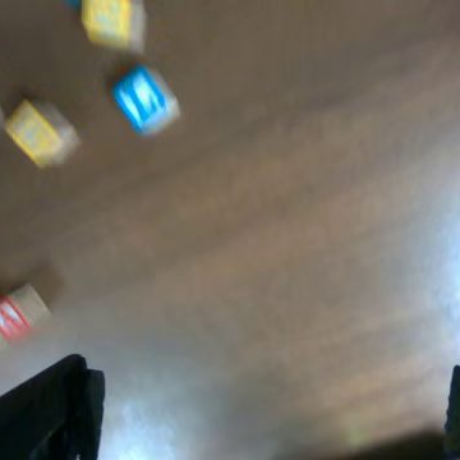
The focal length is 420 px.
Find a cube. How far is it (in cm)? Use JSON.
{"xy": [118, 24], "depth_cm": 29.7}
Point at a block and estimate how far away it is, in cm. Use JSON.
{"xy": [146, 100], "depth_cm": 30.6}
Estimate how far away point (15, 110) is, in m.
0.35
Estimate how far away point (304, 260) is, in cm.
35.7
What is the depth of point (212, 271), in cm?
36.9
